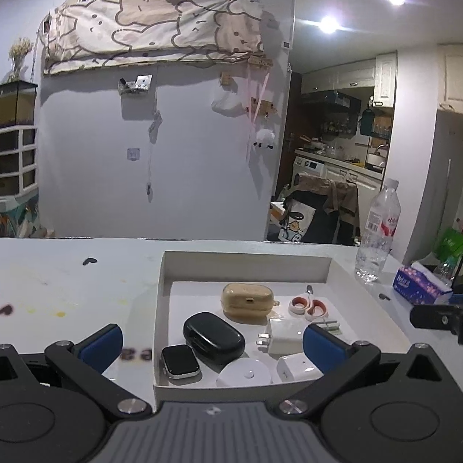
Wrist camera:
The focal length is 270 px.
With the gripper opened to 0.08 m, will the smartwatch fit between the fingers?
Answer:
Yes
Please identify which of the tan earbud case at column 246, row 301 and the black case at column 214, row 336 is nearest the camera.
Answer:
The black case
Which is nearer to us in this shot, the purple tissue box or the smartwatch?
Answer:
The smartwatch
